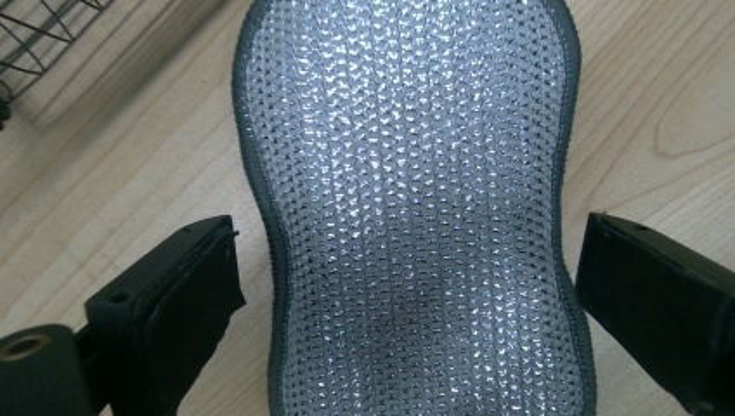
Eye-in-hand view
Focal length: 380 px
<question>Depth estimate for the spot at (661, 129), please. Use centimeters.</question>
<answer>11.8</answer>
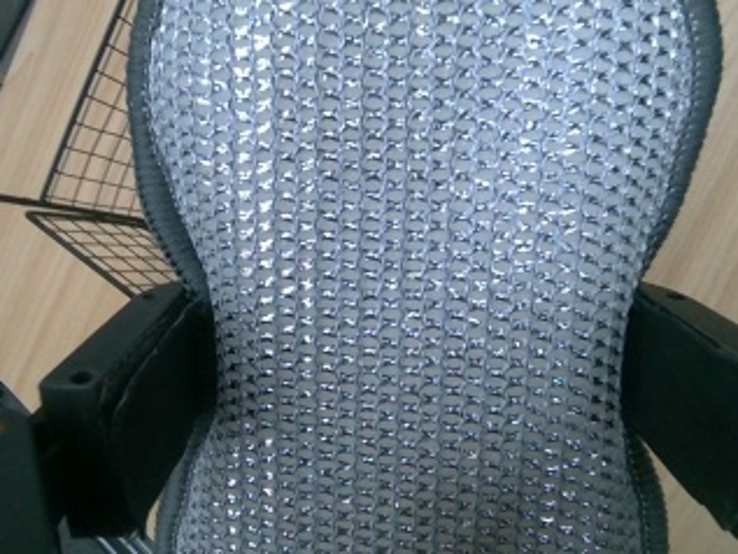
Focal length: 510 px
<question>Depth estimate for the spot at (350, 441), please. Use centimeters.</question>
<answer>8.3</answer>
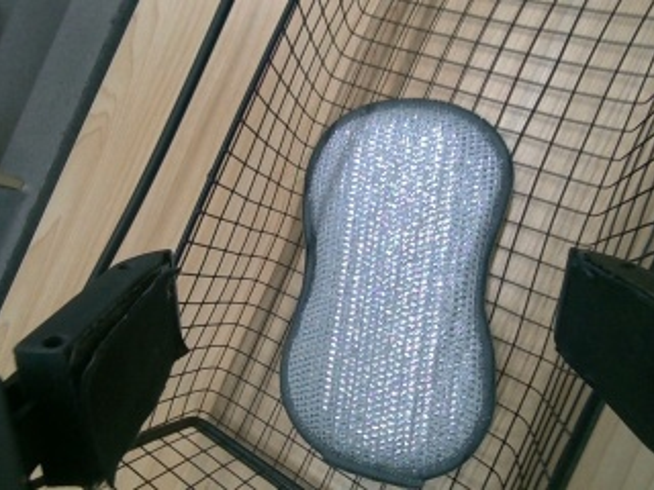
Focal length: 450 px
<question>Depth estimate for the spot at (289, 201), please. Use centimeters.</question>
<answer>25.1</answer>
